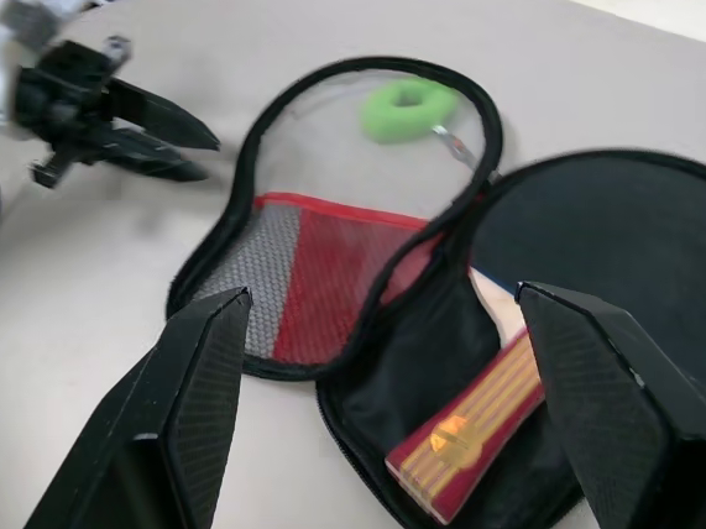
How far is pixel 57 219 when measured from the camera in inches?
13.21

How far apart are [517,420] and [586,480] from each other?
149 mm

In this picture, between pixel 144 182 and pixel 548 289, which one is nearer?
pixel 548 289

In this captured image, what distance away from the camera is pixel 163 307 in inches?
11.22

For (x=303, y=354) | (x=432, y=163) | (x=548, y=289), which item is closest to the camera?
(x=548, y=289)

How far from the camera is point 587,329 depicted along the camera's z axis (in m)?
0.079

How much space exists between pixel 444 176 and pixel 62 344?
0.260 m

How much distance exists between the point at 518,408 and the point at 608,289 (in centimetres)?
9.1

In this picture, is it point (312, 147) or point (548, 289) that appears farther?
point (312, 147)

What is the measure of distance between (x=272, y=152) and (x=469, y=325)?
196 millimetres

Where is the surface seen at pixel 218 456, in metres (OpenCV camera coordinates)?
(-0.022, 0.031, 0.079)

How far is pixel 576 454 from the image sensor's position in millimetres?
84

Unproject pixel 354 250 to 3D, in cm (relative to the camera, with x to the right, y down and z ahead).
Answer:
(0.1, -0.9, 29.4)

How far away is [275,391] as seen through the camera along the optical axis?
245 mm

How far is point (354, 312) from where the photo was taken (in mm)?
263

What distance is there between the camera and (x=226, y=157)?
1.187 feet

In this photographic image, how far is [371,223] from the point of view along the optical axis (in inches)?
12.08

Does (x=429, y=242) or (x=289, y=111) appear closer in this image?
(x=429, y=242)

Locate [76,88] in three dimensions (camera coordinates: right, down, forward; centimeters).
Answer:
(-16.1, -10.3, 27.3)

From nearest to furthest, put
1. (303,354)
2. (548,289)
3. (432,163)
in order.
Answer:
1. (548,289)
2. (303,354)
3. (432,163)

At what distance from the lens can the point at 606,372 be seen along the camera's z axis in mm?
74

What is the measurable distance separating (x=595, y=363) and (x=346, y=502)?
0.549ft

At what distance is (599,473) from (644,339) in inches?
0.87
